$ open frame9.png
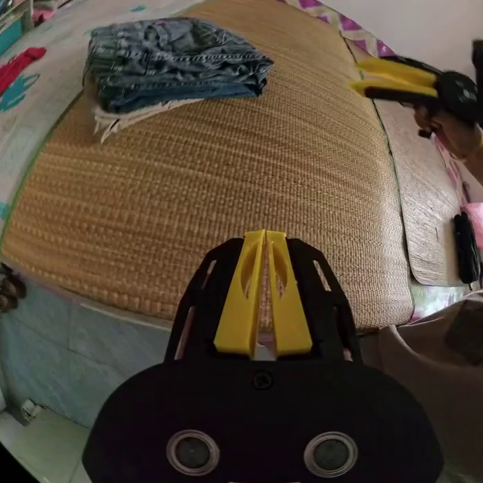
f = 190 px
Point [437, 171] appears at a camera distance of 0.97 metres.
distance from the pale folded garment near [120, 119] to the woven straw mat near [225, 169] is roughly 0.30 metres
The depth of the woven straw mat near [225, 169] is 0.45 metres.
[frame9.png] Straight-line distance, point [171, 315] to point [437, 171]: 1.92 metres.
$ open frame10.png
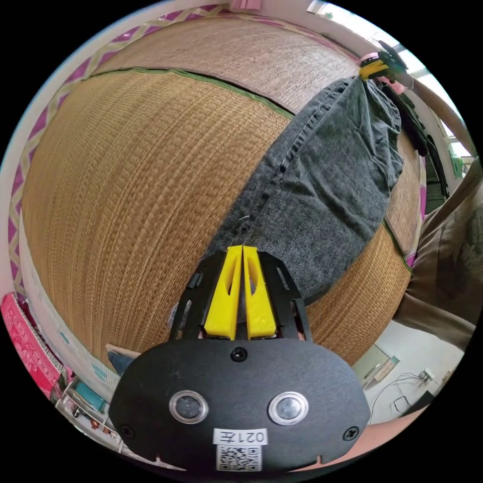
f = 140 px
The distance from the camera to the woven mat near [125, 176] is 0.25 metres.
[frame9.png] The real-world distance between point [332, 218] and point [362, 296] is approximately 0.24 metres.
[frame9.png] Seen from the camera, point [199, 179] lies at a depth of 0.43 metres.
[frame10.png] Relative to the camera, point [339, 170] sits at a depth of 0.28 metres.
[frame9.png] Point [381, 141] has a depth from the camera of 0.69 metres.
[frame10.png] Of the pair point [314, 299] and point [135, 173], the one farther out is point [314, 299].
